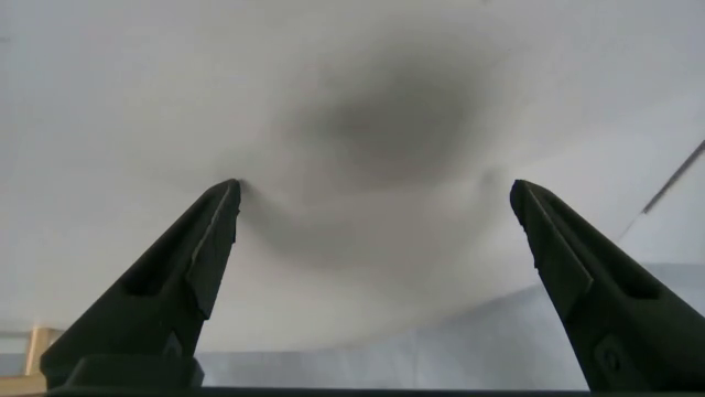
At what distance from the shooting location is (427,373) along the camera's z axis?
2.092ft

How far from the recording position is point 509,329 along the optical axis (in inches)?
23.81

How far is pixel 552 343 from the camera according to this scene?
0.569 m

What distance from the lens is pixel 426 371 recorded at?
2.100ft

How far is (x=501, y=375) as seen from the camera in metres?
0.584

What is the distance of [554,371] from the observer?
55.4cm

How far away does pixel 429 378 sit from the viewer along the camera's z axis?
0.635m

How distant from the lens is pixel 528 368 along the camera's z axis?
0.571m
